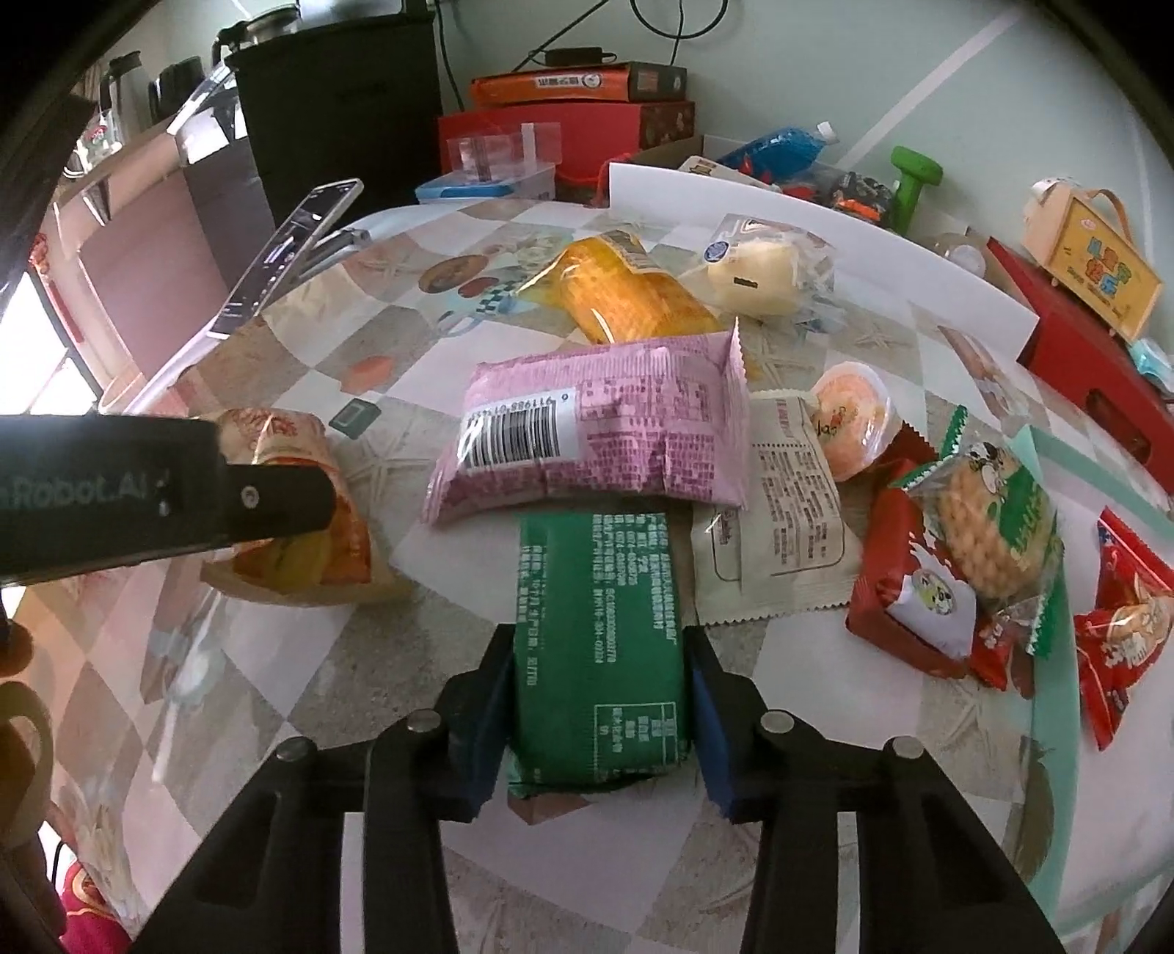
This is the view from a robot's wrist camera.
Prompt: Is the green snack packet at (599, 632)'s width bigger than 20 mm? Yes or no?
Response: Yes

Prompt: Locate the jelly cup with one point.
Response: (852, 423)

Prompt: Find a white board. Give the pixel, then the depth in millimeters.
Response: (808, 221), 277 mm

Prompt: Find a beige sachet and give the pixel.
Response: (786, 500)

